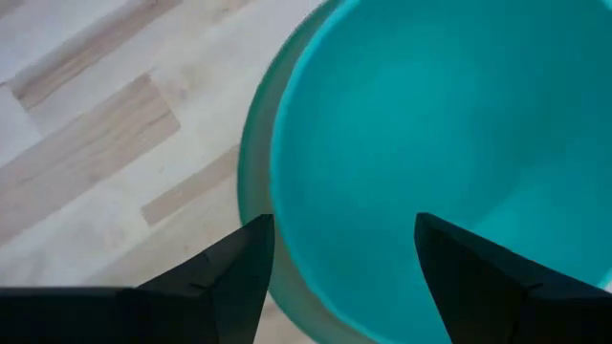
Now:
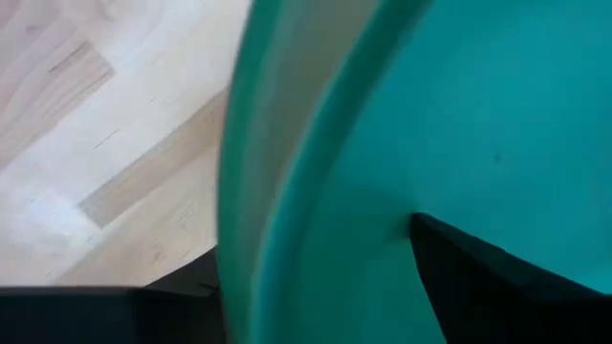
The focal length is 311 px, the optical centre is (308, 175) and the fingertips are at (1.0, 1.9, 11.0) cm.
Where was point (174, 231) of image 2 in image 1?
[199, 230]
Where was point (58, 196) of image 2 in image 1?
[130, 201]
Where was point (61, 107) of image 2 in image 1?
[145, 146]
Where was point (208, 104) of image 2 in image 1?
[232, 148]
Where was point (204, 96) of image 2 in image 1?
[230, 143]
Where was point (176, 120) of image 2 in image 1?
[213, 156]
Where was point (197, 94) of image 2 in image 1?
[227, 142]
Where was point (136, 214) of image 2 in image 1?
[177, 216]
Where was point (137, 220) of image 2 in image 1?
[176, 220]
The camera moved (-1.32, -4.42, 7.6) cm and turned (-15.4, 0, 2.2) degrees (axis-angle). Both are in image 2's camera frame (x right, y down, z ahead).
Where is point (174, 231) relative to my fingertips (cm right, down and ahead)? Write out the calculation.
Same point in image 1: (199, 230)
Lens distortion: small
Corrected for the turn = (199, 230) rotated by (15.4, 0, -2.2) degrees = (201, 150)
Disparity in y = 150 - 231 = -81 px
Pixels from centre = 150 - 175 = -25 px
Depth = (focal length * move down - pixels from centre * move ahead) / disparity = (311 * (-4.42) - (-25) * 7.6) / (-81) = (-1374.62 - (-190)) / (-81) = -1184.62 / (-81) = 14.6 cm
Right of the camera = (x - centre x) * depth / focal length = (174 - 308) * 14.6 / 311 = -6.3 cm
Down from the camera = (y - centre y) * depth / focal length = (231 - 175) * 14.6 / 311 = 2.6 cm
Offset = (right, down, depth) - fingertips = (-6.3, 2.6, 14.6) - (1.0, 1.9, 11.0) = (-7.3, 0.7, 3.6) cm
Is that point where the fingertips would close? no
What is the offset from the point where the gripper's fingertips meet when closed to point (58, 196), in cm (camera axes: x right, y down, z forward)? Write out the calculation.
Same point in image 1: (130, 201)
Lens distortion: small
Corrected for the turn = (130, 201) rotated by (15.4, 0, -2.2) degrees = (128, 124)
Disparity in y = 124 - 196 = -72 px
Pixels from centre = 124 - 175 = -51 px
Depth = (focal length * move down - pixels from centre * move ahead) / disparity = (311 * (-4.42) - (-51) * 7.6) / (-72) = (-1374.62 - (-387.6)) / (-72) = -987.02 / (-72) = 13.7 cm
Right of the camera ~ -11.2 cm
Down from the camera ~ 0.9 cm
Offset = (right, down, depth) - fingertips = (-11.2, 0.9, 13.7) - (1.0, 1.9, 11.0) = (-12.2, -1.0, 2.7) cm
Is that point where the fingertips would close? no
